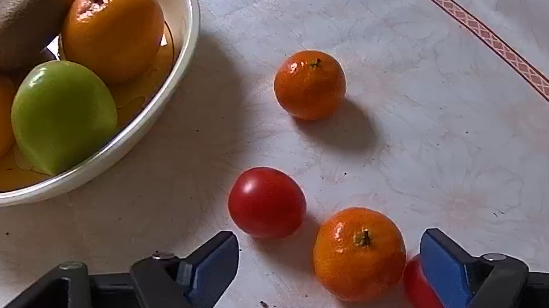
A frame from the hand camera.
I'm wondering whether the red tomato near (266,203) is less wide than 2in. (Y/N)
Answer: Y
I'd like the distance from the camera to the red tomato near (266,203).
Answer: The red tomato near (266,203) appears at a camera distance of 17.2cm.
